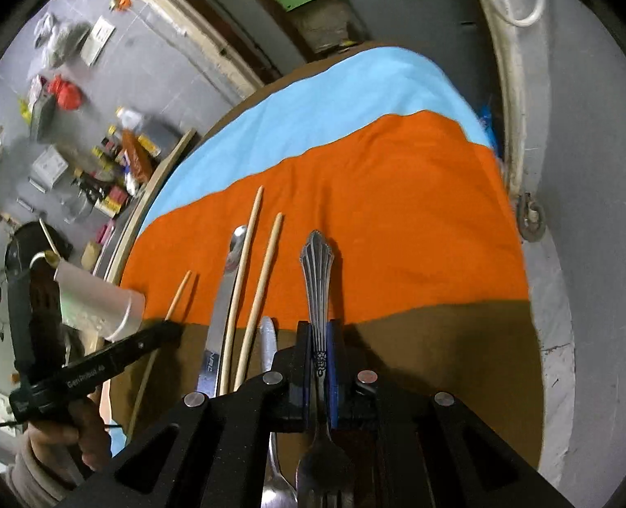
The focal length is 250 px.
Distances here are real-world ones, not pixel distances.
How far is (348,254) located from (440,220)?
0.185 ft

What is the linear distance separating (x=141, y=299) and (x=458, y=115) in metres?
0.40

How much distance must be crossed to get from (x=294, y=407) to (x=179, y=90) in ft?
2.65

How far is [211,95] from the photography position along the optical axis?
573mm

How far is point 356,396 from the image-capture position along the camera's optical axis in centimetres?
7.1

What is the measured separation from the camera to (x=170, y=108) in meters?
0.59

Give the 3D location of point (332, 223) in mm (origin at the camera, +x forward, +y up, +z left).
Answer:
(162, 19, -12)

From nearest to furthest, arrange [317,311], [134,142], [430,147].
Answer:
1. [317,311]
2. [430,147]
3. [134,142]

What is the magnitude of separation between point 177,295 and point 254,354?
0.12m

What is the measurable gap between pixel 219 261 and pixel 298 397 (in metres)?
0.16

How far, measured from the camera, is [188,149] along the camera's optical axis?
68.9cm

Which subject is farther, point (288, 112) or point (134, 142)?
point (134, 142)

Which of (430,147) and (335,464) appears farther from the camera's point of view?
(430,147)

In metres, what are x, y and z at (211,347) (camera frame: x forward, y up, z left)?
(0.157, -0.065, 0.071)

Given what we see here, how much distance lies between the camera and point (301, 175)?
0.20 metres

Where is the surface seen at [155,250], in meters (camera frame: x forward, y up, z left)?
(0.294, 0.007, 0.213)

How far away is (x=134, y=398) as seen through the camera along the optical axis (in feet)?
0.62

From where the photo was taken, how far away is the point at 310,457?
7.7 cm

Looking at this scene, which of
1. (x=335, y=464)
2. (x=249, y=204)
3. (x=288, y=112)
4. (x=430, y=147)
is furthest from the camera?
(x=288, y=112)

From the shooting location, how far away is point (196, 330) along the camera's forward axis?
0.592 feet

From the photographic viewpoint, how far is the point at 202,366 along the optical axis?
0.15 metres

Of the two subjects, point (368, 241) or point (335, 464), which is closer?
point (335, 464)

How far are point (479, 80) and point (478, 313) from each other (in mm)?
1122
